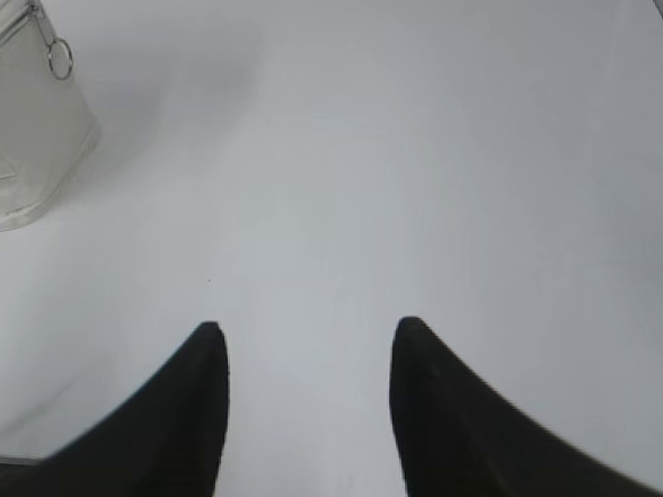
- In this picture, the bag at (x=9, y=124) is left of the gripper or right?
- left
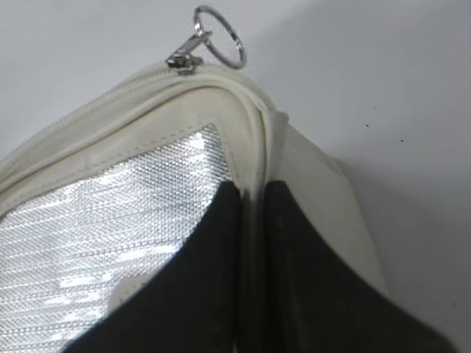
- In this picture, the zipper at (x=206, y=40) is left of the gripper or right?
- left
